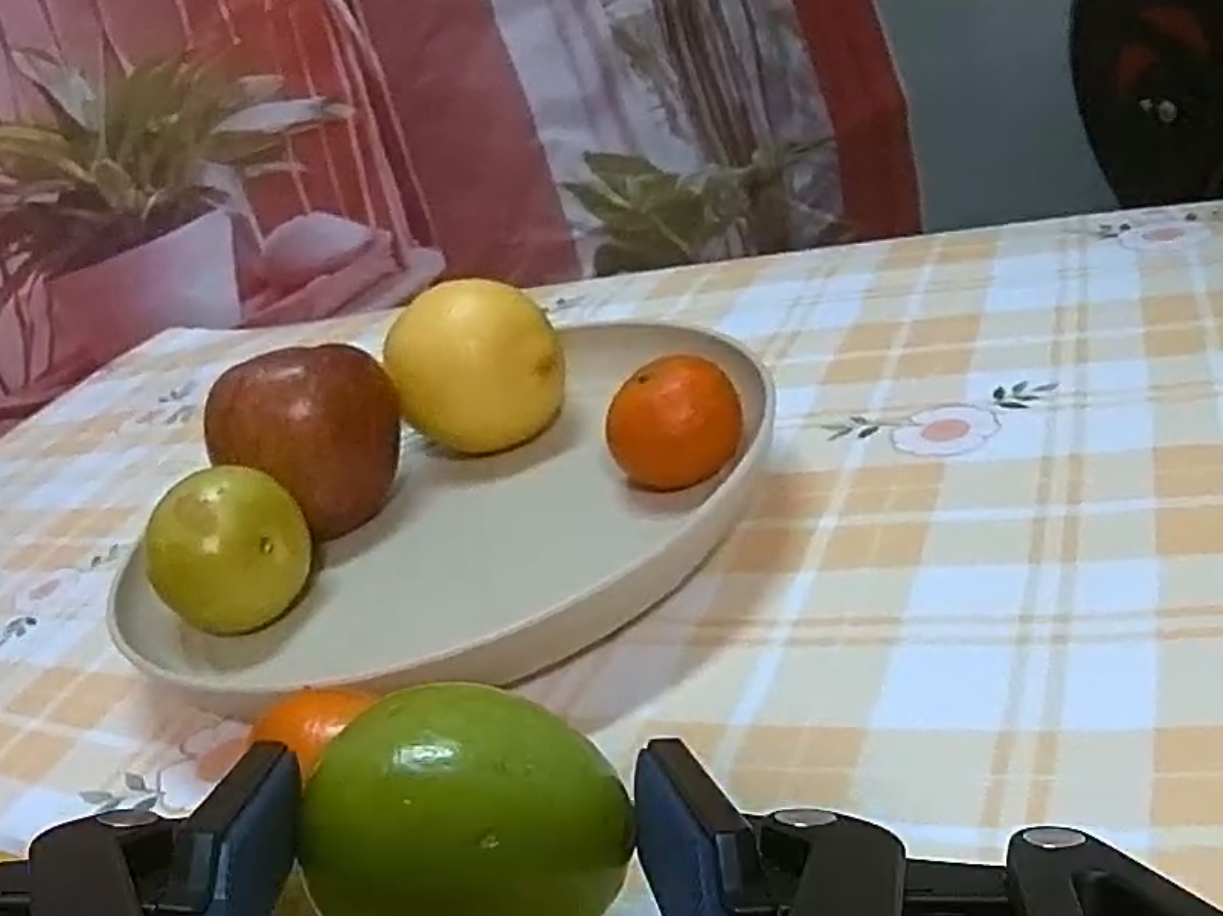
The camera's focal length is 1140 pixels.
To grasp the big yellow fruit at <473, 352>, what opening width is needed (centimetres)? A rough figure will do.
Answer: Close to 5 cm.
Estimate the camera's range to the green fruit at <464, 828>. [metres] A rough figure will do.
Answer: Looks like 0.13 m.
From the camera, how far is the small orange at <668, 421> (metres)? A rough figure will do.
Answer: I'd say 0.30 m.
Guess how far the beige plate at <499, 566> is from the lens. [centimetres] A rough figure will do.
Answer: It's 31 cm away.
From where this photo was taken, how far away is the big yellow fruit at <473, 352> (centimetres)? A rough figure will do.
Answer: Estimated at 35 cm.
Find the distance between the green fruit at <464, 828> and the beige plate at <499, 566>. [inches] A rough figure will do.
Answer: It comes to 7 in.
